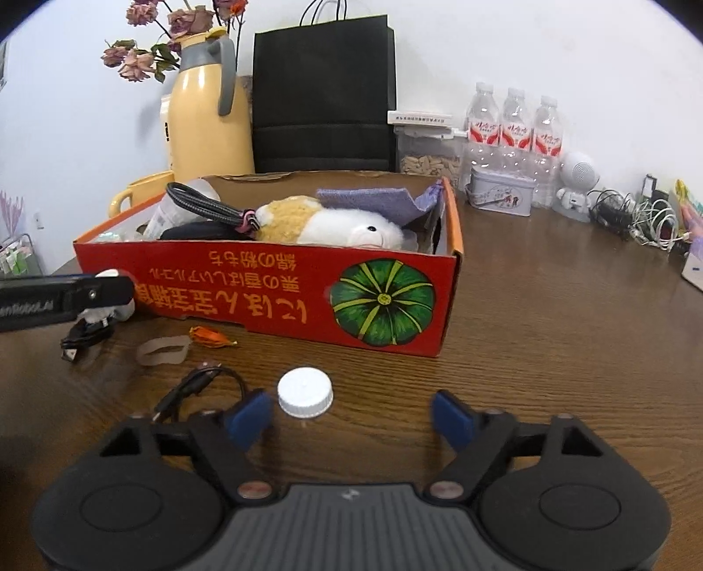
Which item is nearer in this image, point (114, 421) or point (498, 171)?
point (114, 421)

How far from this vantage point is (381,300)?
0.18 metres

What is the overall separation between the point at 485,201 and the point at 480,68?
11.13 inches

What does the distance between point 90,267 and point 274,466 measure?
24.8 cm

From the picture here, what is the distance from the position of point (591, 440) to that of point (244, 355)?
190 millimetres

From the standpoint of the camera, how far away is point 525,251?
0.35 meters

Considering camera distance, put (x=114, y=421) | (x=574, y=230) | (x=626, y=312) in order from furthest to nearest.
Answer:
(x=574, y=230) → (x=626, y=312) → (x=114, y=421)

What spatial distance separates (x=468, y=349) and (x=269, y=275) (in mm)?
135

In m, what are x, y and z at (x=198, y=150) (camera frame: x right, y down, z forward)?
(-0.231, -0.250, 0.406)

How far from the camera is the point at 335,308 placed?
0.19 m

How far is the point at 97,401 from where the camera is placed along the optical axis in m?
0.16

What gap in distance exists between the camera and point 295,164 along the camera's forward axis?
53.3cm

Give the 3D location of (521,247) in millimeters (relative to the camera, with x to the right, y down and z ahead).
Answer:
(208, -86, 357)

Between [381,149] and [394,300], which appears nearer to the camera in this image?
[394,300]

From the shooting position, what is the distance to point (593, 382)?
174mm

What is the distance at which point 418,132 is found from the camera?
43.0 cm

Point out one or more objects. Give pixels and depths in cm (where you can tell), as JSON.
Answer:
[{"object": "brown table", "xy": [549, 352], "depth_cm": 20.1}, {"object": "orange wrapper", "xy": [210, 337], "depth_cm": 20.2}, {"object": "translucent band", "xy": [161, 350]}, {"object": "short black cable", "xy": [193, 389]}, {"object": "small white cap", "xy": [304, 392], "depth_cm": 16.7}]

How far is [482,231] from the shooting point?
15.51 inches
